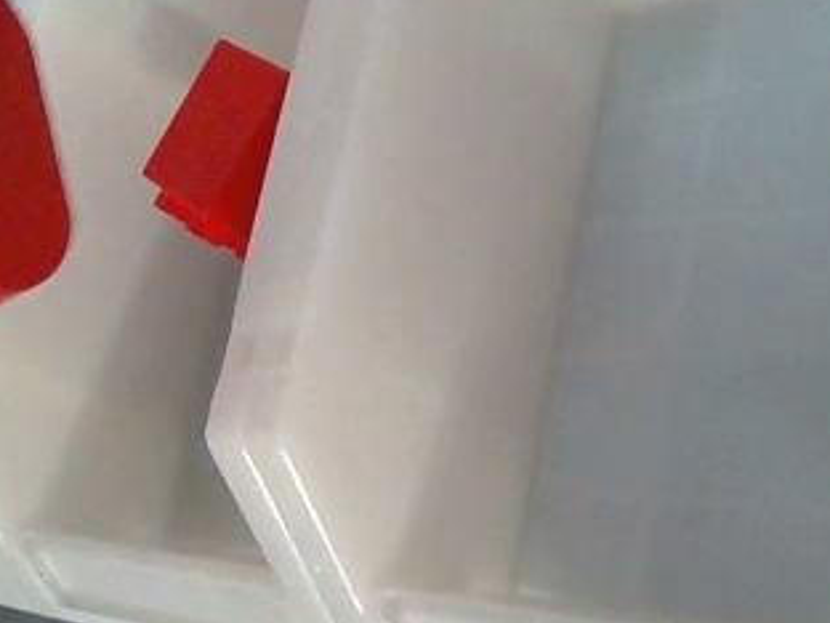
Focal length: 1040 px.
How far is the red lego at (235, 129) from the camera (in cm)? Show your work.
True size ≈ 4.2 cm
Endpoints: (187, 227), (269, 62)
Size in pixels = √((269 − 187)² + (227 − 62)²) = 184 px
Distance = focal length × true size ÷ size in pixels = 1040 × 4.2 ÷ 184 = 23.7 cm
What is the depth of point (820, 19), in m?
0.223
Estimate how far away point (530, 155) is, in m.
0.226
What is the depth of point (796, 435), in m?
0.204
